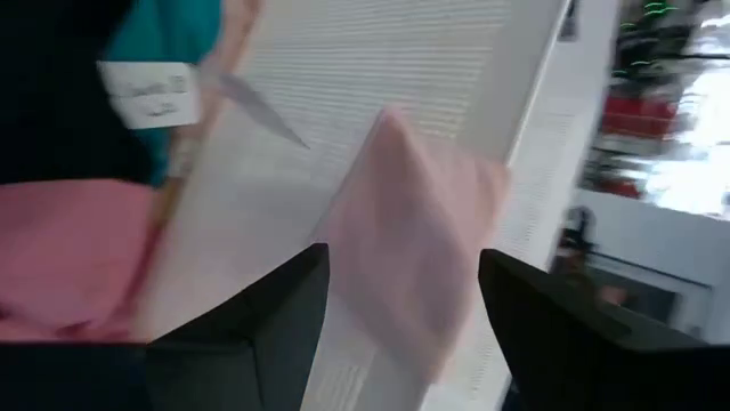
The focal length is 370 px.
Operator: If the paper tag at (x=153, y=90) slid sideways at a constant speed, which way, left or right, would get it out of the photo sooner?
Robot: left
Operator: Gust hitting the paper tag at (x=153, y=90) on its outward-facing side: would it move left or right in the photo?
Robot: right
Operator: If x were measured rightward from the left edge, which of the black garment at (x=66, y=137) and the image centre would have the higher x, the object or the centre?
Robot: the centre
Operator: To drag the black garment at (x=66, y=137) toward the centre of the photo, which way should it be pulled, right or left?
Robot: right
